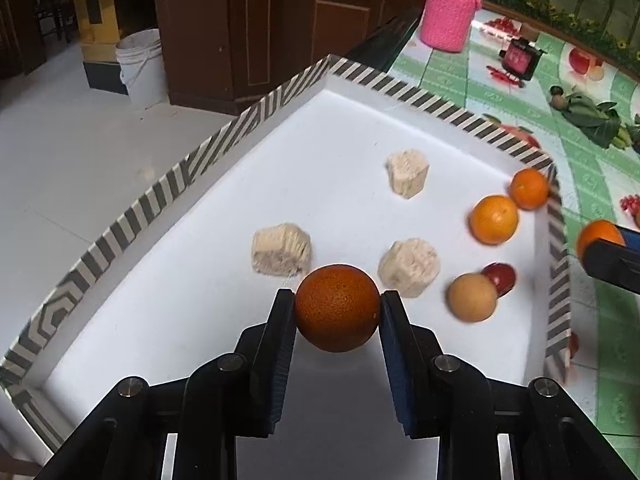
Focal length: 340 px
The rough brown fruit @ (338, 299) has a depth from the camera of 106 millimetres.
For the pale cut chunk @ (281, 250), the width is 30 millimetres.
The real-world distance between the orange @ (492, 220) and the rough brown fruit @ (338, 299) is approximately 137 millimetres.
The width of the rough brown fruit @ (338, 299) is 29 millimetres.
